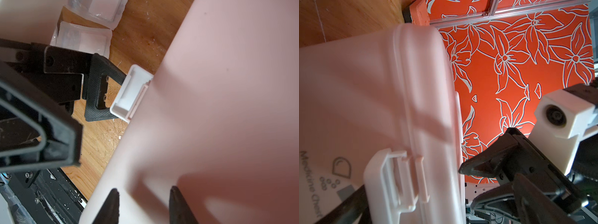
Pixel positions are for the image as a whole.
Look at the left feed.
### Align with the latch at (130, 92): left or right? Tell me briefly.
Left for the latch at (130, 92).

### Determine the axial distance between the fingertips and the latch at (130, 92). Tell me briefly.
Approximately 4.7 centimetres.

### wrist cam says up or down from the gripper's centerline for the latch at (130, 92)? Tell me briefly.
The gripper should go up.

